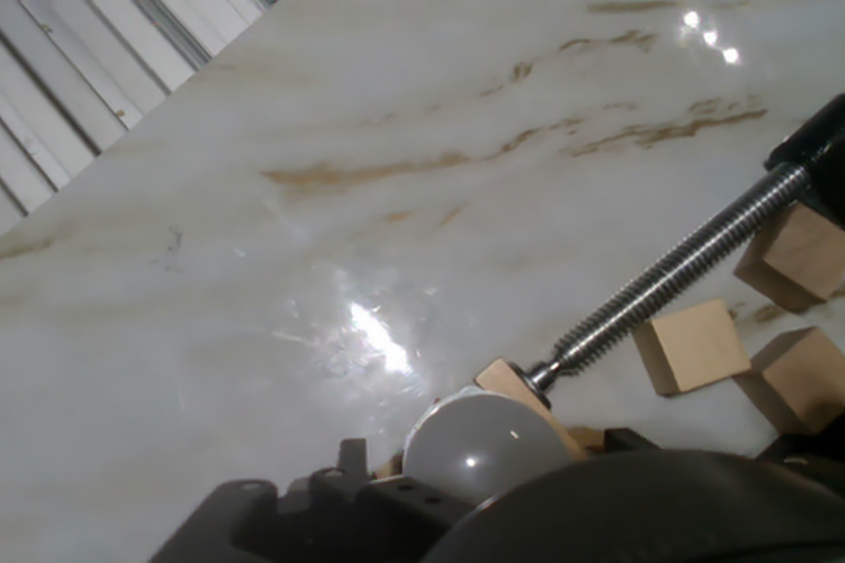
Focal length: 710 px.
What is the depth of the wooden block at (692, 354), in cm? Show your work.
Actual size ≈ 3.0 cm
Endpoints: (678, 311), (703, 385)
Apparent size = √((703 - 678)² + (385 - 311)²) = 78 px
Depth = focal length × actual size / apparent size = 710 × 3.0 / 78 = 27.3 cm
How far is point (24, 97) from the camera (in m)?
0.355
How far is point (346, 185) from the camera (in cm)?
33.3
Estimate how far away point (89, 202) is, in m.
0.342
